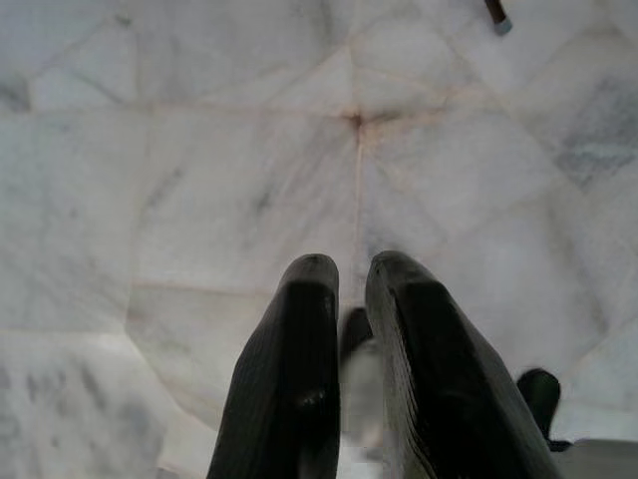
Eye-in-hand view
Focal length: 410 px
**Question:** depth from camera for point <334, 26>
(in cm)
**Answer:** about 72.7 cm

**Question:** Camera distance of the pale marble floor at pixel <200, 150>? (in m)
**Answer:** about 0.708 m

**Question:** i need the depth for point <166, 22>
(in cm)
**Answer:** about 78.5 cm

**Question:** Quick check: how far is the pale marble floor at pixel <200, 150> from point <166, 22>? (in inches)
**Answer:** about 11.6 in

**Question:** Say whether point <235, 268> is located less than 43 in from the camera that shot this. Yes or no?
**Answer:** yes

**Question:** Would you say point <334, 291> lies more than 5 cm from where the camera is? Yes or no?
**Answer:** yes

